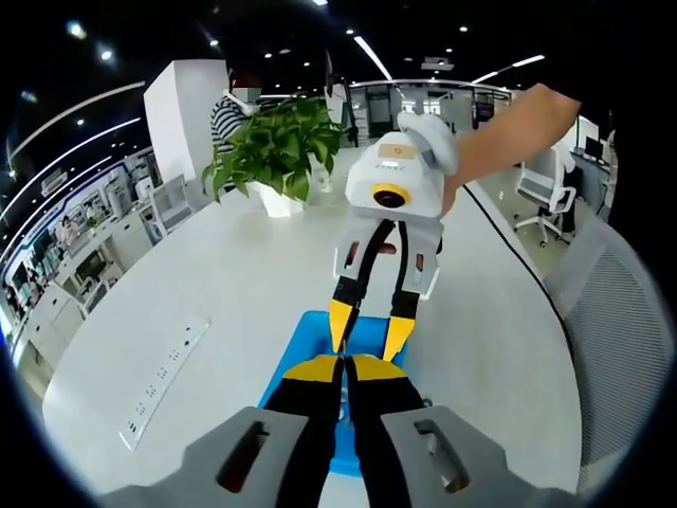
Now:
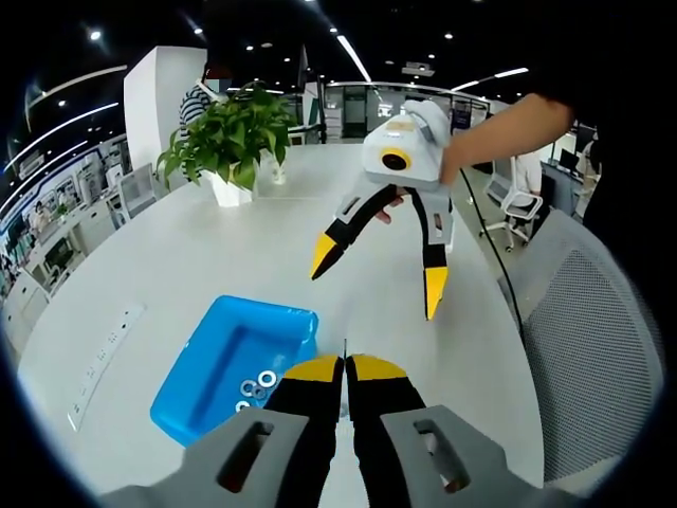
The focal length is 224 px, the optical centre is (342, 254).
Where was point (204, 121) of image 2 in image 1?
[249, 133]
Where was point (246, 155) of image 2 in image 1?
[299, 166]
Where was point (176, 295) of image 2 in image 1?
[243, 310]
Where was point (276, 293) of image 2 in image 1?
hidden
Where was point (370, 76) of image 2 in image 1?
[391, 74]
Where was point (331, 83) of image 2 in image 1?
[353, 83]
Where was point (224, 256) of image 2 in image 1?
[288, 268]
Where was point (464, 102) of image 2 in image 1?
[486, 93]
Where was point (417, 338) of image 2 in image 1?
[482, 338]
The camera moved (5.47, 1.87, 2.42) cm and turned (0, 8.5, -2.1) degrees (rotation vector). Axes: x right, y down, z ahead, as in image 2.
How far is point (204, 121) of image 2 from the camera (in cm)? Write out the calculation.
In image 1: (249, 133)
Lens distortion: too large to triangulate
Depth ~ 40.5 cm
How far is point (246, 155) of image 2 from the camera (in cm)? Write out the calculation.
In image 1: (299, 166)
Lens distortion: too large to triangulate
Depth ~ 46.1 cm
